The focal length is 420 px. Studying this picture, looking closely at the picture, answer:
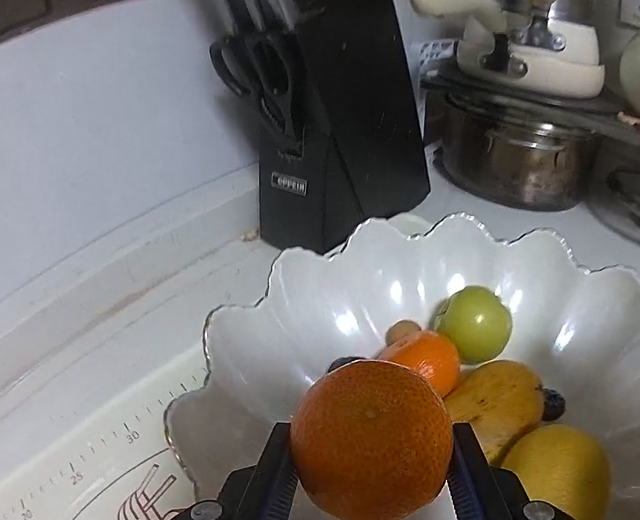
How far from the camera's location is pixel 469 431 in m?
0.101

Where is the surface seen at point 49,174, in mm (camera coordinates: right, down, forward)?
(-210, -74, 273)

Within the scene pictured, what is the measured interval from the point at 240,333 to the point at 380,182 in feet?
0.677

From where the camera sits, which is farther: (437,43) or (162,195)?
(437,43)

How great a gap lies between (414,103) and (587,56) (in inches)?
8.11

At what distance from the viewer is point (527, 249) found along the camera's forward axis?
260 mm

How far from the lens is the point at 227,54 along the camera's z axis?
28.0cm

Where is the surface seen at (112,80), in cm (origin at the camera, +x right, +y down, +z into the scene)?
(-16.5, -14.6, 28.0)

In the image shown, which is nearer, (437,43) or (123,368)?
(123,368)

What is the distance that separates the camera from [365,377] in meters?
0.103

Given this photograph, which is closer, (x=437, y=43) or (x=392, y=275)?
(x=392, y=275)

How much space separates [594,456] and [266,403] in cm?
16.6

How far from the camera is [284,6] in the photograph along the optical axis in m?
0.237

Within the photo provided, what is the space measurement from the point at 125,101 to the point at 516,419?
34.9 cm

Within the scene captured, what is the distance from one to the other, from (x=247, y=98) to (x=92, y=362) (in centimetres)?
23.7

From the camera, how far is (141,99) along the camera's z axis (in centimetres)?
30.6

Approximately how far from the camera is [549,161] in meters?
0.387

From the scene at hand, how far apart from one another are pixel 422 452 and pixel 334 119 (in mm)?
256

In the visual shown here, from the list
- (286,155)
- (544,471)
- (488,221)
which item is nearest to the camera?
(544,471)

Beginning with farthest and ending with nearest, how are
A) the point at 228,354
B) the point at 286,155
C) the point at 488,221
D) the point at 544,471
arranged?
the point at 488,221, the point at 286,155, the point at 228,354, the point at 544,471

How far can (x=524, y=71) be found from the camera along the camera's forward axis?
35.7cm

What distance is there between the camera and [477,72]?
40.2 centimetres

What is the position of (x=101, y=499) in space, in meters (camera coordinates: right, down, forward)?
(-0.137, 0.135, 0.196)
